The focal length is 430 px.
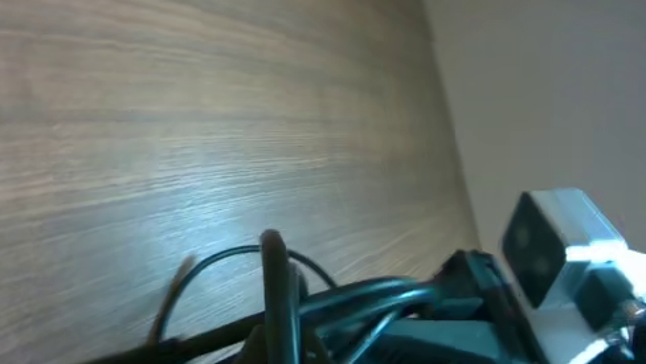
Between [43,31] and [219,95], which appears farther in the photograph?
[219,95]

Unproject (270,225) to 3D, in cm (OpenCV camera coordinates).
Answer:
(-4.9, 4.1, 39.4)

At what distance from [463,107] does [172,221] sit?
83.9 centimetres

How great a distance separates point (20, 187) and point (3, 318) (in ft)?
0.23

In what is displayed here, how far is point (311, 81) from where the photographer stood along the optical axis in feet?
1.68

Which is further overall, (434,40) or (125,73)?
(434,40)

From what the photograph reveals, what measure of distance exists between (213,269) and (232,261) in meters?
0.02

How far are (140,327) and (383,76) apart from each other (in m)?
0.56

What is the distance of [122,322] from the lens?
0.833 feet

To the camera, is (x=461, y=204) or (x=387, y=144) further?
(x=461, y=204)

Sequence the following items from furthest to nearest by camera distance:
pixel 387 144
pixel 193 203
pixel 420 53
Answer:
pixel 420 53
pixel 387 144
pixel 193 203

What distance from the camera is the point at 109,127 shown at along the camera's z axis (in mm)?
274

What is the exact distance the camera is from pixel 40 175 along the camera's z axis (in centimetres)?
23.1

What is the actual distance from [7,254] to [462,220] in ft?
2.79

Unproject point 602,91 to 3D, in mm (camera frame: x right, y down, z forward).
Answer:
(536, -172, 875)

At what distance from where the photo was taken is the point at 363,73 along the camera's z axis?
0.64 metres

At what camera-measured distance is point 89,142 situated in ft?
0.85

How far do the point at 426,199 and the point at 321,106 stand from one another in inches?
12.88

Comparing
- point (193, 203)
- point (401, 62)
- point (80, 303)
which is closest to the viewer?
point (80, 303)

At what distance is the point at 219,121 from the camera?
0.36 meters

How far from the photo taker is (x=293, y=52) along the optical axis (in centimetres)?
49.0

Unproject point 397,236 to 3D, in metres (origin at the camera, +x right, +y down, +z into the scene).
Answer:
(0.106, 0.079, 0.630)

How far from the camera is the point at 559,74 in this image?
0.91 m
